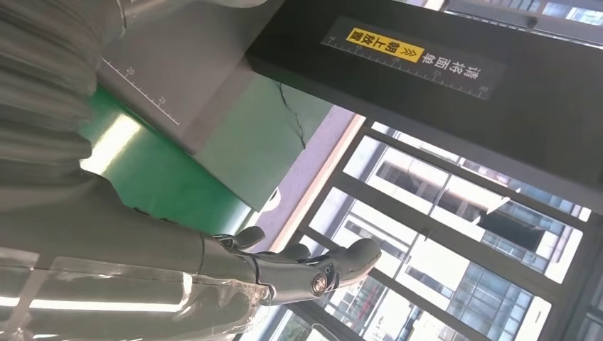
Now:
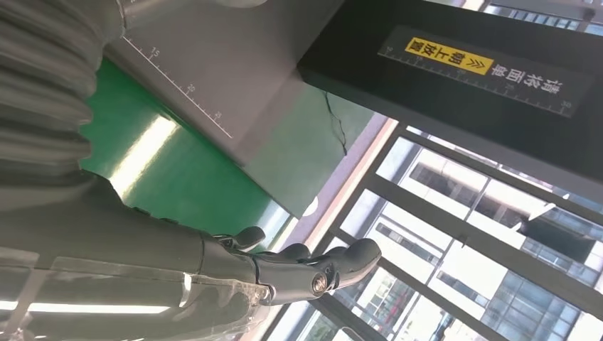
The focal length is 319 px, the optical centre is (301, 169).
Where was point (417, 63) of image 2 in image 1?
[357, 51]
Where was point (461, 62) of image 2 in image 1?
[396, 50]
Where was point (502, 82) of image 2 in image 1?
[431, 69]
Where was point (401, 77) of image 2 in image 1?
[342, 65]
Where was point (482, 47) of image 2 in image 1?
[415, 37]
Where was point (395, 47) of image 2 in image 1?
[337, 37]
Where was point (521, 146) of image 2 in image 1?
[447, 126]
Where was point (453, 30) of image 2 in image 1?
[389, 21]
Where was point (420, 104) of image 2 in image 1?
[359, 90]
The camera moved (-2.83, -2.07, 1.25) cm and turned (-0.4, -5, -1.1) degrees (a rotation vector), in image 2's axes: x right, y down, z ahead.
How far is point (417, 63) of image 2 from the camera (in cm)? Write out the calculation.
Match in image 1: (357, 51)
Lens distortion: small
Corrected for the turn = (357, 51) rotated by (0.4, 5, 1.1) degrees = (389, 47)
Parallax in x = 389 − 417 = -28 px
Pixels from centre = 389 − 301 = 88 px
Depth = (focal length × move right − pixels from centre × move ahead) ÷ parallax = (319 × (-2.83) − 88 × 1.25) ÷ (-28) = (-902.77 − 110) ÷ (-28) = -1012.77 ÷ (-28) = 36.2 cm
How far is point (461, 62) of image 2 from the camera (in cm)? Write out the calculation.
Match in image 1: (396, 50)
Lens distortion: small
Corrected for the turn = (396, 50) rotated by (0.4, 5, 1.1) degrees = (430, 46)
Parallax in x = 430 − 461 = -31 px
Pixels from centre = 430 − 301 = 129 px
Depth = (focal length × move right − pixels from centre × move ahead) ÷ parallax = (319 × (-2.83) − 129 × 1.25) ÷ (-31) = (-902.77 − 161.25) ÷ (-31) = -1064.02 ÷ (-31) = 34.3 cm
